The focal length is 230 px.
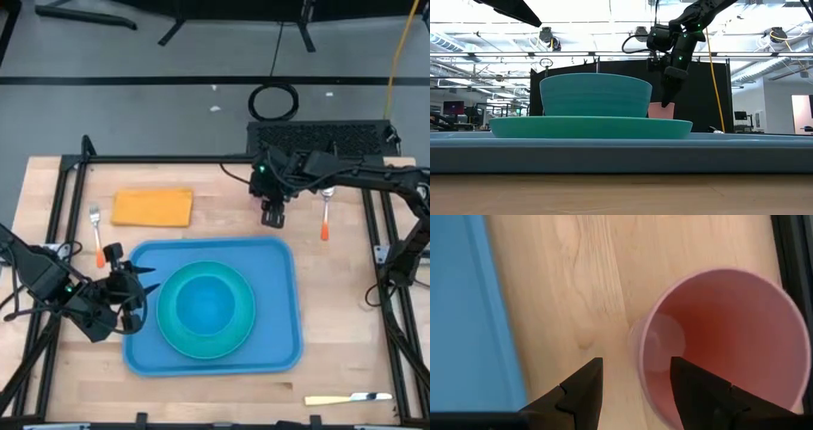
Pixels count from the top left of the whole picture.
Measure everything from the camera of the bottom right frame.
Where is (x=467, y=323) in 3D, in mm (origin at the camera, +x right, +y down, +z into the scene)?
(-127, 1, 181)

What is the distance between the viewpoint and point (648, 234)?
21.3cm

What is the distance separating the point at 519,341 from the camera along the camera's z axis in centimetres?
19.0

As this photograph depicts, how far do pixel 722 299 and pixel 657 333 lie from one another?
7.5 centimetres

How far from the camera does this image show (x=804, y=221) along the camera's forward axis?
0.23 meters

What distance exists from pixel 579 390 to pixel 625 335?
137 millimetres

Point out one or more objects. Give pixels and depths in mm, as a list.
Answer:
- pink cup (732,340): 149 mm

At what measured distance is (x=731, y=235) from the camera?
22.7 cm

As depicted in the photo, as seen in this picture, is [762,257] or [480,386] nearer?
[480,386]

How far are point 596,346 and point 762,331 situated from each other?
0.412ft

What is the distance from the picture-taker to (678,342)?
20.6 centimetres

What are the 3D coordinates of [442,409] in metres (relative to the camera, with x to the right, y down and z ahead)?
(-0.143, 0.071, 0.174)

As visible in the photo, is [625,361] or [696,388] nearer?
[696,388]

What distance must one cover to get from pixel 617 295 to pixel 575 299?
0.122 feet

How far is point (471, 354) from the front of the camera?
18.0cm

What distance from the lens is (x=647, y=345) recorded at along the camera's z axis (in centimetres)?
20.3

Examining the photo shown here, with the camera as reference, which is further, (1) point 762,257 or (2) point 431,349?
(1) point 762,257

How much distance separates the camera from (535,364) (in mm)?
191
